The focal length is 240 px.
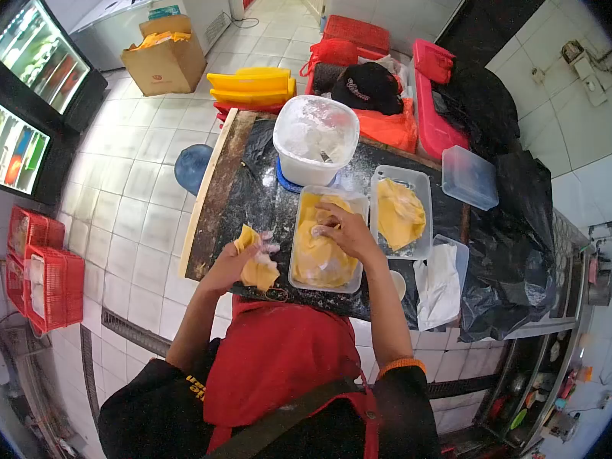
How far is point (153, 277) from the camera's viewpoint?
1361 millimetres

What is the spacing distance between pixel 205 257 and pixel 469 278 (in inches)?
30.67

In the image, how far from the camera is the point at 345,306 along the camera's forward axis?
22.28 inches

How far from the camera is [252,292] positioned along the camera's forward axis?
0.552 m

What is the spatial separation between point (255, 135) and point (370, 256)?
456 millimetres

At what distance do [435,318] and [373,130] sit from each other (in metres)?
0.610

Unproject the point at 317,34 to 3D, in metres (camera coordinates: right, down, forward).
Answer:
(0.129, -1.959, 1.772)

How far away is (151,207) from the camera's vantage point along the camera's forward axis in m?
1.365

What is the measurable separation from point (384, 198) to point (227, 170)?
1.398 ft

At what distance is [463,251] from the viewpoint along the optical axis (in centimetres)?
61.6

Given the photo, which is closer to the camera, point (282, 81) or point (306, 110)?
point (306, 110)

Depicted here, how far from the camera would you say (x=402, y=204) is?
0.587 meters

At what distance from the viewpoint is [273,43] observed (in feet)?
5.325

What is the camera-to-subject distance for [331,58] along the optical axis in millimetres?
777

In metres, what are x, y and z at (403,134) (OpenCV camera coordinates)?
(0.339, -0.329, 0.719)

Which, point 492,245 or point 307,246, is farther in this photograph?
point 492,245

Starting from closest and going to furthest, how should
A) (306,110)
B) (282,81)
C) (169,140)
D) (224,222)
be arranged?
1. (306,110)
2. (224,222)
3. (282,81)
4. (169,140)

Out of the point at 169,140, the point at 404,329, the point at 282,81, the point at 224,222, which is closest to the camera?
the point at 404,329

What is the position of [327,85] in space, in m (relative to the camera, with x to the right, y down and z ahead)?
(0.087, -0.575, 0.814)

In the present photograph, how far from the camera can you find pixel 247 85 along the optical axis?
692 mm

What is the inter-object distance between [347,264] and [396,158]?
346 millimetres

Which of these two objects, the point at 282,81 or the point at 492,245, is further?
the point at 282,81

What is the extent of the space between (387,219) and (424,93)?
1.795ft
